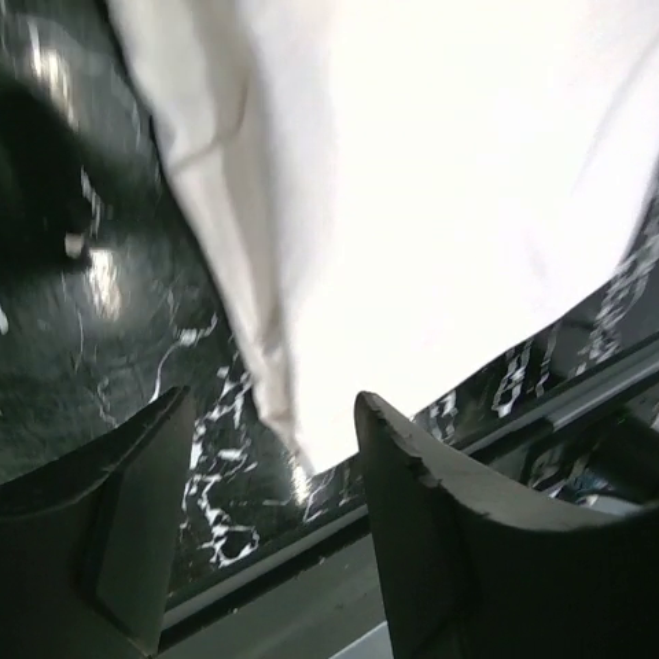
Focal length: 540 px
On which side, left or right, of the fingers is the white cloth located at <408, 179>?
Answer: Looks like right.
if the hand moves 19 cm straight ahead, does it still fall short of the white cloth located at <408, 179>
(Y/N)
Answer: N
